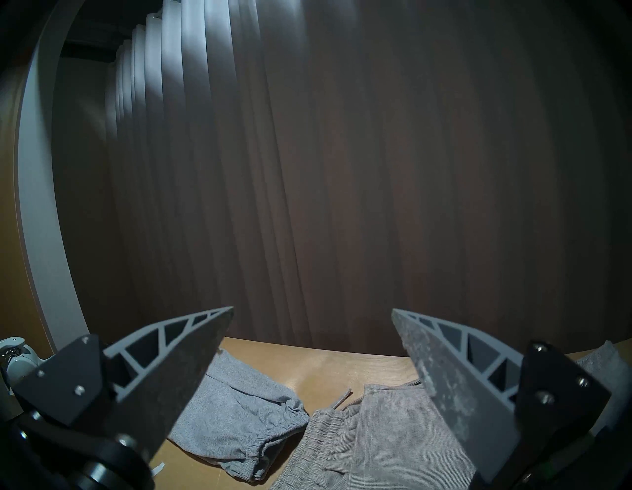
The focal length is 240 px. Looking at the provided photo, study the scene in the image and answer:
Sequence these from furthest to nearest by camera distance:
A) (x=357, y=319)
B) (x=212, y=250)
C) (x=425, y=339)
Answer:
(x=212, y=250) > (x=357, y=319) > (x=425, y=339)

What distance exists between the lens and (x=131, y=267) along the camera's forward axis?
1.891 m

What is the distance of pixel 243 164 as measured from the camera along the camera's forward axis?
3.776 ft

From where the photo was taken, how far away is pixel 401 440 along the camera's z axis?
0.255 metres

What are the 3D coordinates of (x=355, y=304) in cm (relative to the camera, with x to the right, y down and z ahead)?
(18.5, 26.1, 102.9)

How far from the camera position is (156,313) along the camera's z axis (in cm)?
183.4

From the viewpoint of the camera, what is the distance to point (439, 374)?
74mm

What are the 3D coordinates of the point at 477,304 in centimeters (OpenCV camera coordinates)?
(59.3, 21.9, 80.4)

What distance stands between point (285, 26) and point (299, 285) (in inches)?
46.82

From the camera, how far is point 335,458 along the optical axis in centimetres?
24.5

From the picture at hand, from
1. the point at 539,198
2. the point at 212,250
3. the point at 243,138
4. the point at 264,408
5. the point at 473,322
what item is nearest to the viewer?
the point at 264,408

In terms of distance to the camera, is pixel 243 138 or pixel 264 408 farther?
pixel 243 138

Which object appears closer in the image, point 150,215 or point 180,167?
point 180,167

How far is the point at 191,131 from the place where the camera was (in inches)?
50.35

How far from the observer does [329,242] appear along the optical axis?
3.387 ft

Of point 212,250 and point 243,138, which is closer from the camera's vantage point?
point 243,138

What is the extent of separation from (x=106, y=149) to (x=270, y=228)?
74.70 inches

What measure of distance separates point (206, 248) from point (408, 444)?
53.92 inches

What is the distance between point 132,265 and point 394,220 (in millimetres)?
2094

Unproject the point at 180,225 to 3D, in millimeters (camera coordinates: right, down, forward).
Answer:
(-830, -115, 1456)

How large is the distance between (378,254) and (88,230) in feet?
7.323

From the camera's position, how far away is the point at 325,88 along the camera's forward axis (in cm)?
91.5

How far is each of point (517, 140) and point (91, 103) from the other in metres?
2.934
